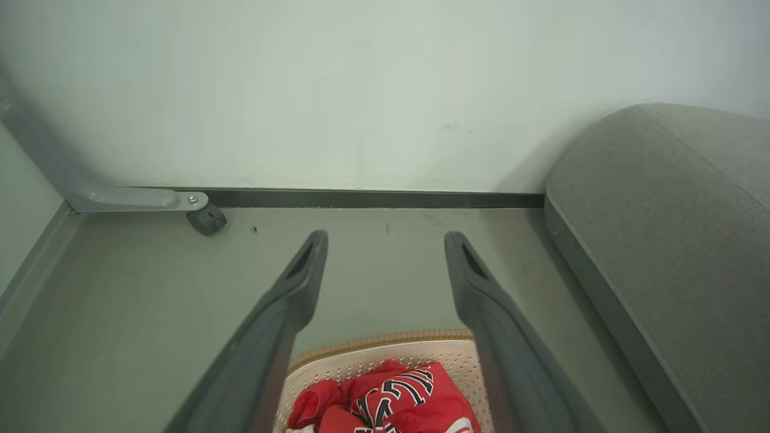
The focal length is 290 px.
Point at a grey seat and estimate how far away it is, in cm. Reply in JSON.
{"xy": [659, 188], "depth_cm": 40.1}
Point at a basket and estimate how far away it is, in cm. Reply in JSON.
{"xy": [415, 347], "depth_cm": 34.1}
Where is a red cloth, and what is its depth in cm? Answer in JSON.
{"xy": [319, 397], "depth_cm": 31.9}
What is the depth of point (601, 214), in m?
0.482
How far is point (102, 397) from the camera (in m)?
0.347
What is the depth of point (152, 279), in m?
0.454
